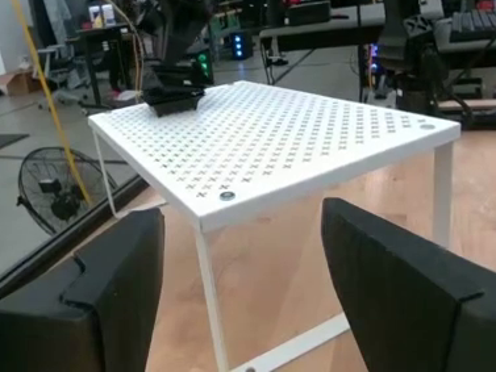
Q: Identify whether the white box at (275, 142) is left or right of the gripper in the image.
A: Right.
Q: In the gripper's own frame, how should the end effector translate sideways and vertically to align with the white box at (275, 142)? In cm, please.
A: Right by 4.7 cm, down by 5.8 cm.
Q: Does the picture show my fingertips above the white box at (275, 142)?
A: No.
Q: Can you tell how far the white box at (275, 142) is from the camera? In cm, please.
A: 32.7 cm.
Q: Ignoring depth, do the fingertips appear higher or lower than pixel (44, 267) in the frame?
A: Higher.
